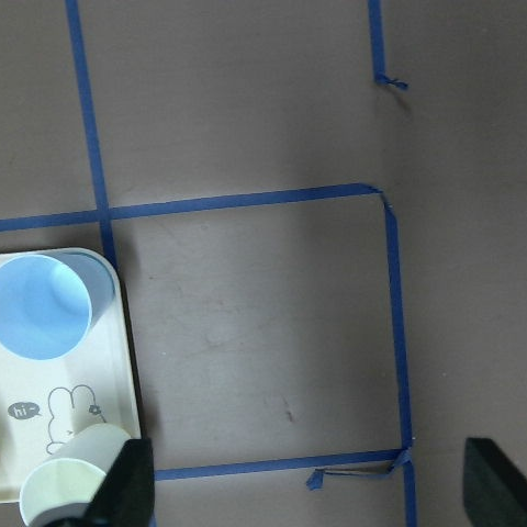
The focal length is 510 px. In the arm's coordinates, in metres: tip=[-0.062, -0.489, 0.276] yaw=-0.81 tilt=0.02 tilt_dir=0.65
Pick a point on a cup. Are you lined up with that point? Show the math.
Cup: at (43, 299)
Going straight down, the gripper lands at: (290, 302)
Offset right in the picture: about -0.205 m
Offset up in the picture: about 0.011 m
Picture right, in the arm's axes = (cos(yaw), sin(yaw)) = (cos(-0.81), sin(-0.81)) = (0.689, -0.724)
Picture up, in the arm's axes = (-sin(yaw), cos(yaw)) = (0.724, 0.689)
Move = offset right * picture right + offset up * picture up = -0.205 * (0.689, -0.724) + 0.011 * (0.724, 0.689) = (-0.133, 0.156) m
Target = tip + move = (-0.062, -0.489) + (-0.133, 0.156) = (-0.195, -0.333) m
Distance to move = sqrt((-0.133)^2 + 0.156^2) = 0.205 m
Lined up (within 0.02 m)? 0.205 >= 0.02, so no
